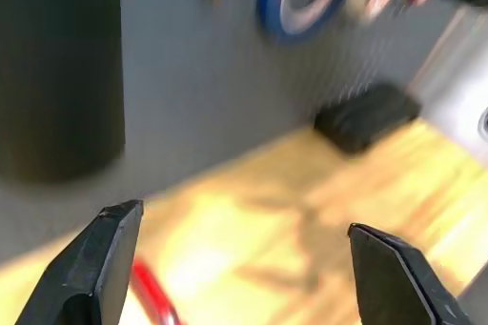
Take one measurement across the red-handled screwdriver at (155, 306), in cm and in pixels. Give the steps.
Real size ≈ 2.3 cm
Edges: (146, 312), (168, 298)
Size in pixels = √((168 − 146)² + (312 − 298)²) = 26 px
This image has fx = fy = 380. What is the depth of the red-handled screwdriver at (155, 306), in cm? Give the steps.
Depth = focal length × real size / size in pixels = 380 × 2.3 / 26 = 33.6 cm
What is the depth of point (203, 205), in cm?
42.8
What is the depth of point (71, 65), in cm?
12.3
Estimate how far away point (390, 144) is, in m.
0.529
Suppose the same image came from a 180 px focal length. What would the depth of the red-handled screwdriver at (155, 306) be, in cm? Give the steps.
Depth = focal length × real size / size in pixels = 180 × 2.3 / 26 = 15.9 cm
